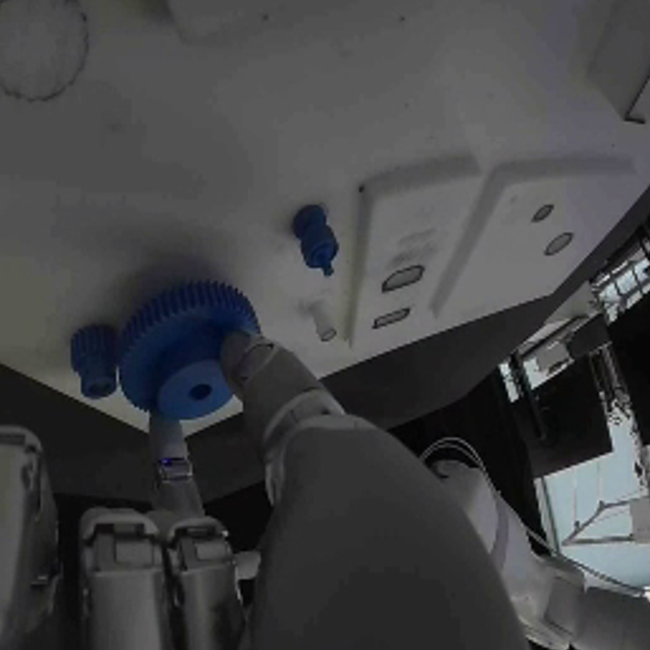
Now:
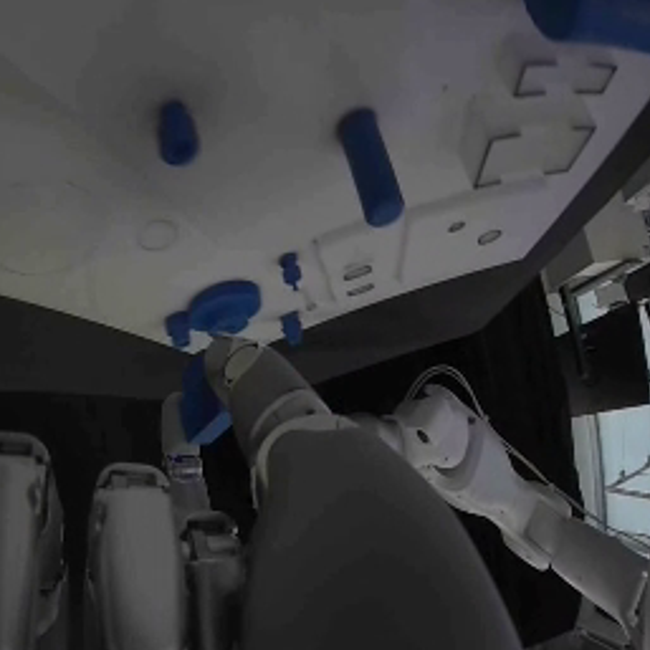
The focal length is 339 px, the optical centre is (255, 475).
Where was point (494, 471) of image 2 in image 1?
[517, 554]
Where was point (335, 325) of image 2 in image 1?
[337, 381]
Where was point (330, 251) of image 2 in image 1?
[386, 213]
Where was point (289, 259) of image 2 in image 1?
[320, 214]
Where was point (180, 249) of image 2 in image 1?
[105, 112]
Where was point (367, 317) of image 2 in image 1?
[369, 376]
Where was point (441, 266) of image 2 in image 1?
[486, 291]
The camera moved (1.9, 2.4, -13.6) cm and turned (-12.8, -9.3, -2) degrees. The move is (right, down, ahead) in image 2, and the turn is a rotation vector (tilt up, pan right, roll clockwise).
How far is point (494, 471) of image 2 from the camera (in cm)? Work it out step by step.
Same point in image 1: (517, 554)
Lens distortion: too large to triangulate
Depth ~ 41.6 cm
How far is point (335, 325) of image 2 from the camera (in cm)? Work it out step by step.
Same point in image 1: (337, 381)
Lens distortion: too large to triangulate
Depth ~ 40.6 cm
